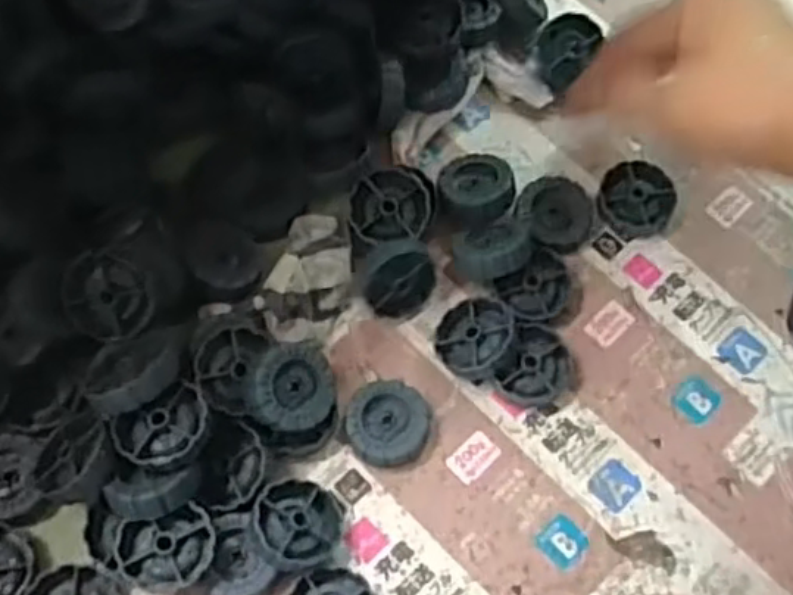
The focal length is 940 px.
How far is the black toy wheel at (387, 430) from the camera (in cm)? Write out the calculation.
Endpoints: (342, 424), (433, 424)
Actual size ≈ 4.1 cm
Apparent size = 433 - 342 = 91 px
Distance from the camera = focal length × actual size / apparent size = 940 × 4.1 / 91 = 42.4 cm
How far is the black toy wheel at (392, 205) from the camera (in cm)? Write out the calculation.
Endpoints: (348, 205), (435, 205)
Actual size ≈ 4.2 cm
Apparent size = 435 - 348 = 87 px
Distance from the camera = focal length × actual size / apparent size = 940 × 4.2 / 87 = 45.4 cm
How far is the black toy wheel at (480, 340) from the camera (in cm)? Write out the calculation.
Endpoints: (478, 296), (478, 384)
Actual size ≈ 4.1 cm
Apparent size = 384 - 296 = 88 px
Distance from the camera = focal length × actual size / apparent size = 940 × 4.1 / 88 = 43.8 cm
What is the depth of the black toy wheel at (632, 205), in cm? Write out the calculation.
Endpoints: (596, 200), (677, 200)
Actual size ≈ 4.1 cm
Apparent size = 677 - 596 = 81 px
Distance from the camera = focal length × actual size / apparent size = 940 × 4.1 / 81 = 47.6 cm
